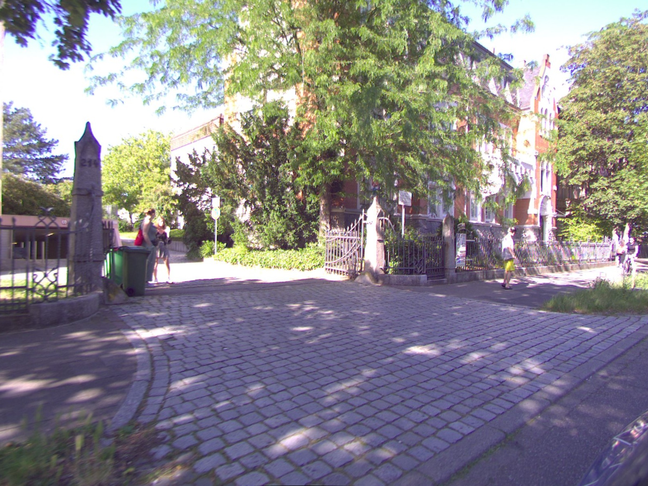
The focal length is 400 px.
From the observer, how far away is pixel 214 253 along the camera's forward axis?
18825 millimetres

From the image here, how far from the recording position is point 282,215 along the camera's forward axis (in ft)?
52.8

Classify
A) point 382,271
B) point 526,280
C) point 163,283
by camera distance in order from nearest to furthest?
point 163,283, point 382,271, point 526,280

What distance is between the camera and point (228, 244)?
22625 millimetres

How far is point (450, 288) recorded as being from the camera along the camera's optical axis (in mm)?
10994

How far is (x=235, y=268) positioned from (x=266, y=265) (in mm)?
1576

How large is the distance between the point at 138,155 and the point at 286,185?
42940 millimetres

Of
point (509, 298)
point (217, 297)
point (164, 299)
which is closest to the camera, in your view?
point (164, 299)

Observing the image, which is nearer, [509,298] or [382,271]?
[509,298]

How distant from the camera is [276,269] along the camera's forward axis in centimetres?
1397

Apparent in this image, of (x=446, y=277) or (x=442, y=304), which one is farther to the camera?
(x=446, y=277)

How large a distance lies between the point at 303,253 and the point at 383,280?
157 inches

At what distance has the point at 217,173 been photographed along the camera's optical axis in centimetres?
1507

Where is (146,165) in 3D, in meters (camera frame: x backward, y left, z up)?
(-57.08, 25.93, 10.80)

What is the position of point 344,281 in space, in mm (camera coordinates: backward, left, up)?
(-10971, -540, -1004)

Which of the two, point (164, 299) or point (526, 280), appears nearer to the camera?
point (164, 299)

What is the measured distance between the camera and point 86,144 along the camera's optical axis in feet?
21.0

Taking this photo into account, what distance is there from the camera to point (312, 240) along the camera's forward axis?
50.4 ft

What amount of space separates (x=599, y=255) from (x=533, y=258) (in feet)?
20.9

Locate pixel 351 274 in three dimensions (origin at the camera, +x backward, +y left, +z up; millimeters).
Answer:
(-11975, -796, -891)

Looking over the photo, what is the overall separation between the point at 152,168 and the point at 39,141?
1269 cm

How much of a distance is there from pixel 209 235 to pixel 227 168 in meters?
6.58

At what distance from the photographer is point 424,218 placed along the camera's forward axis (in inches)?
822
